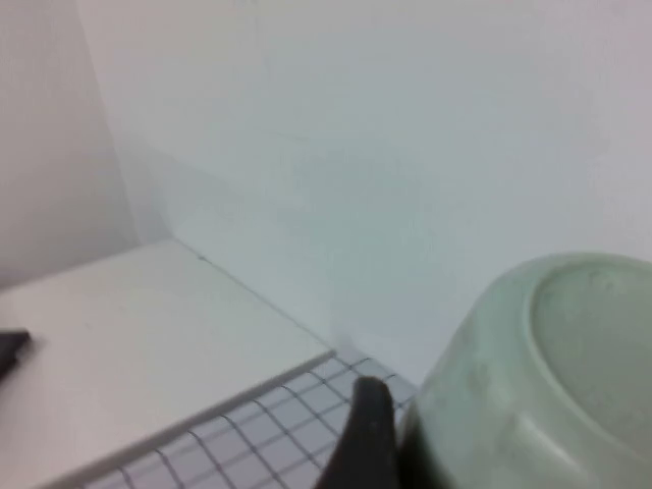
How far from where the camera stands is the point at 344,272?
2.240 ft

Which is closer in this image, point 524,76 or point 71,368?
point 524,76

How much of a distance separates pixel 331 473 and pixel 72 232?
122.7cm

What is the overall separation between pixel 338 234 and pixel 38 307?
59.3 centimetres

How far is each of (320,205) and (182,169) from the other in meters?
0.344

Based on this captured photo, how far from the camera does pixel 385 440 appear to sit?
0.297 ft

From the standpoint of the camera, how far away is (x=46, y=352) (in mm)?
865

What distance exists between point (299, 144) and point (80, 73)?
0.643m

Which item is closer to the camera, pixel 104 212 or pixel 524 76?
pixel 524 76

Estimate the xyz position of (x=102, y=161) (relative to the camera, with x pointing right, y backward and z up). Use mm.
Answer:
(-415, -1195, 175)

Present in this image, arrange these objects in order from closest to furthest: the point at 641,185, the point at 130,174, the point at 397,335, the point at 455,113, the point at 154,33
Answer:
the point at 641,185, the point at 455,113, the point at 397,335, the point at 154,33, the point at 130,174

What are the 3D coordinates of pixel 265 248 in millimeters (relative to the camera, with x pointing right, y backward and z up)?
(-70, -819, 5)

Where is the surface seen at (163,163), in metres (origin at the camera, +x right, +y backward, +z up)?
(-0.247, -0.989, 0.142)

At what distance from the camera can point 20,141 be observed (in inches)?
43.61

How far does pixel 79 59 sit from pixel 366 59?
2.503 ft

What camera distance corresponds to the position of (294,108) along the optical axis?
2.132 ft

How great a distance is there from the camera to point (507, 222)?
0.458 meters

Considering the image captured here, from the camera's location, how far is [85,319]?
0.946 meters

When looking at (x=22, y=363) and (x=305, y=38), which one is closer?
(x=305, y=38)

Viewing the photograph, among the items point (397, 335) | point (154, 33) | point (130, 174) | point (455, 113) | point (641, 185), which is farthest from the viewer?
point (130, 174)

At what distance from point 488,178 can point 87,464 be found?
49.7 cm

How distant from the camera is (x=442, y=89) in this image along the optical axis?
47.3 centimetres

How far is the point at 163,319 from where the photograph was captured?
3.000 feet
